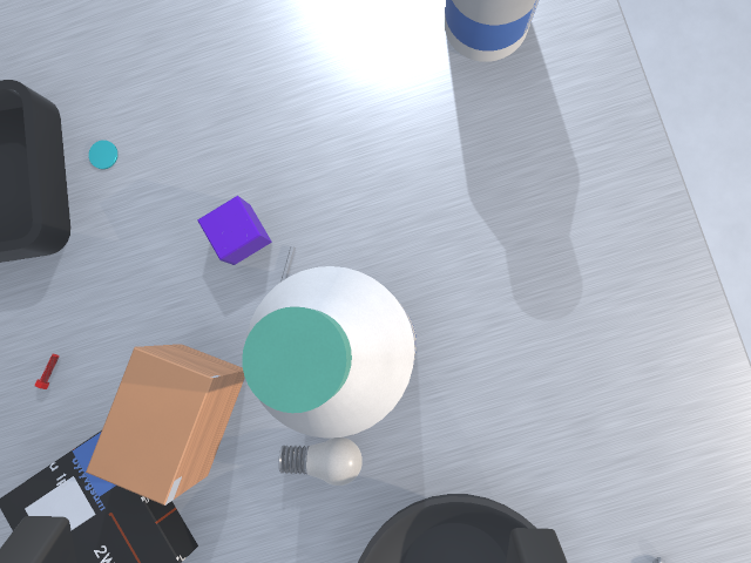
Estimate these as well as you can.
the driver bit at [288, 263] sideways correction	left 3.7cm
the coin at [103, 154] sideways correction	left 16.3cm
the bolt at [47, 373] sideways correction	left 19.4cm
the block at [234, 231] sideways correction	left 6.7cm
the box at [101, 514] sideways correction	left 14.4cm
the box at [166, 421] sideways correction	left 9.4cm
